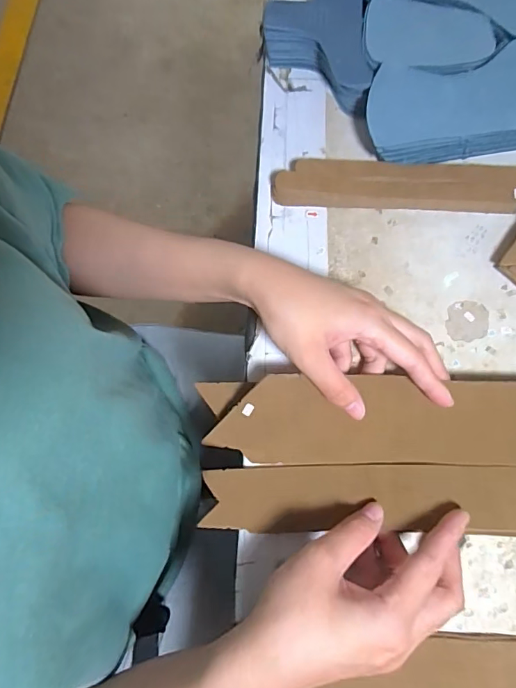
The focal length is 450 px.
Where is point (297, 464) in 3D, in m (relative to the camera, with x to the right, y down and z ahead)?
(0.027, 0.078, 0.310)

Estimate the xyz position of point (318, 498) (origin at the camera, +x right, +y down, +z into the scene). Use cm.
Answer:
(3.9, 9.6, 30.0)

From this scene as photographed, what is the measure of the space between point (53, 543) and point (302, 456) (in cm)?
15.4

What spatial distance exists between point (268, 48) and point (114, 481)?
0.371 m

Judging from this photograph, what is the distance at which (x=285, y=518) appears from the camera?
301 millimetres

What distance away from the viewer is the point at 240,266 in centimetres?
28.4

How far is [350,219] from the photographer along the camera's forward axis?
0.354 m

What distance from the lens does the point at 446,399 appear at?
29.6cm

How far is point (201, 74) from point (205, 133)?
0.311 metres

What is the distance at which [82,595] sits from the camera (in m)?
0.238

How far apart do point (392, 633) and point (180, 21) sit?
1.895 m

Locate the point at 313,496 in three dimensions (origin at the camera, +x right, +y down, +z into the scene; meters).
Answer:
(0.037, 0.095, 0.301)

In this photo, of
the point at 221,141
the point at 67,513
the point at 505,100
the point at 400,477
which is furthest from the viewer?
the point at 221,141

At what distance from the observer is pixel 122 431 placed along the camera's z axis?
264mm

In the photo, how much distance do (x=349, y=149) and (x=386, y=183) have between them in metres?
0.051

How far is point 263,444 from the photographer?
310mm

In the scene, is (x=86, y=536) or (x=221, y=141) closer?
(x=86, y=536)

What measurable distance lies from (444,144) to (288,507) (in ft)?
0.976

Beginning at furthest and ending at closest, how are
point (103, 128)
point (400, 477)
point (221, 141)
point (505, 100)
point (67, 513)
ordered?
1. point (103, 128)
2. point (221, 141)
3. point (505, 100)
4. point (400, 477)
5. point (67, 513)

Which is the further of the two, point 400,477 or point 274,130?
point 274,130

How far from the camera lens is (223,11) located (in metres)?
1.452

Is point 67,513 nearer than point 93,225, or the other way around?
point 67,513

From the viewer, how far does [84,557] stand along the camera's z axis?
0.241 metres
